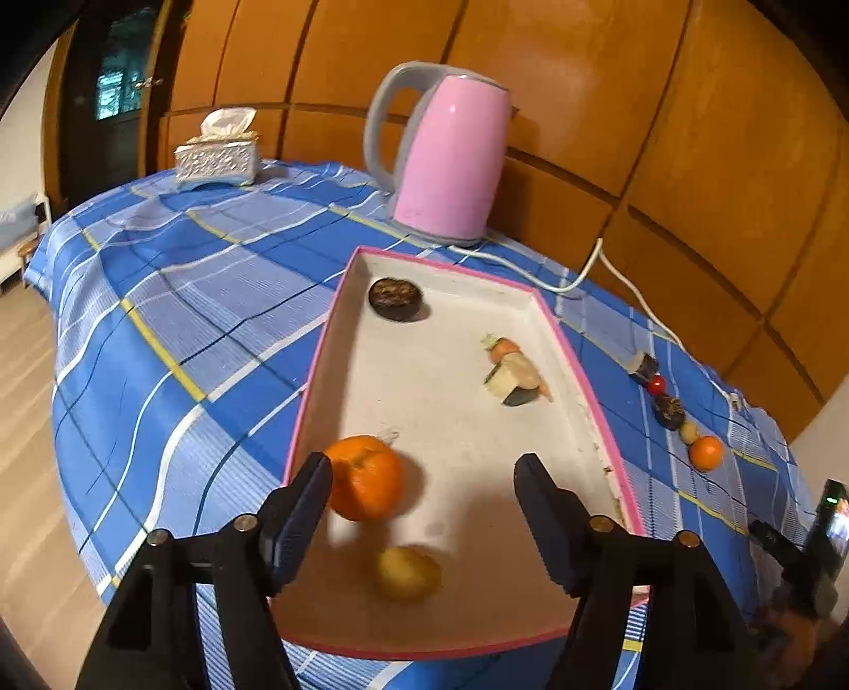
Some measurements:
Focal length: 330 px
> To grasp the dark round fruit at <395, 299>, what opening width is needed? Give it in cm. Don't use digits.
four centimetres
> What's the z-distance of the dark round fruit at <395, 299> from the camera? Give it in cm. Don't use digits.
twenty-four centimetres
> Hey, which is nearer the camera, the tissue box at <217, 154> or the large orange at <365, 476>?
the large orange
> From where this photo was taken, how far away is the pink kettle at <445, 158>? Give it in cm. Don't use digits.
thirty-two centimetres
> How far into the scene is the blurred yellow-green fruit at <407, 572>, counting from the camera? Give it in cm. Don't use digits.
eleven centimetres
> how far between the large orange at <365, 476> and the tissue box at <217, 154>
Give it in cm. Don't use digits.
sixty centimetres
